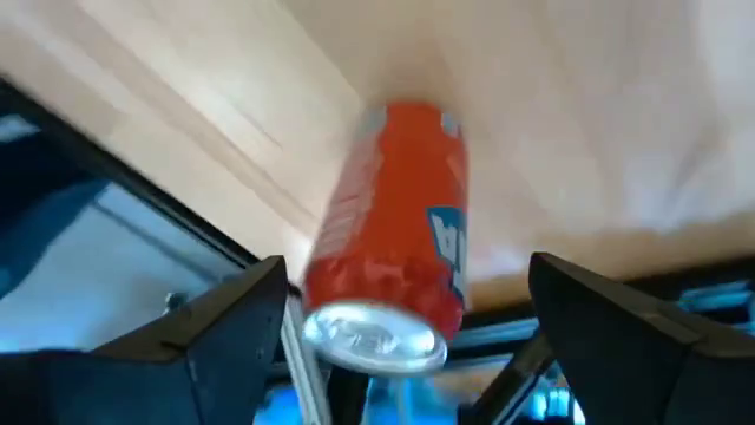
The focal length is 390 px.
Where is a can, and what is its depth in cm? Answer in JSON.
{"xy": [383, 275], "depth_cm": 10.9}
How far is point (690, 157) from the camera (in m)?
0.185
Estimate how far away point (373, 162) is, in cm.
15.3
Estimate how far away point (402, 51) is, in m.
0.176
